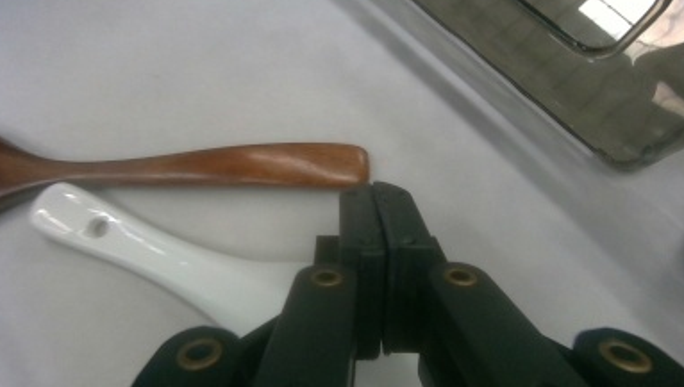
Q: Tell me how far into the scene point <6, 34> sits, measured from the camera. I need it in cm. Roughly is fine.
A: Relative to the camera, point <6, 34> sits at a depth of 15 cm.
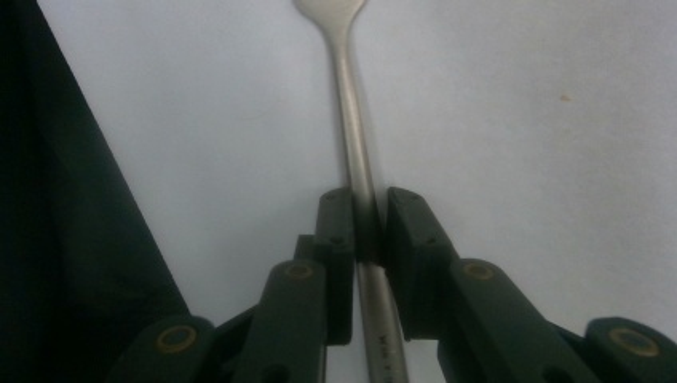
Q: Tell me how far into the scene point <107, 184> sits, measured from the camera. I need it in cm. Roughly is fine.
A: Relative to the camera, point <107, 184> sits at a depth of 11 cm.
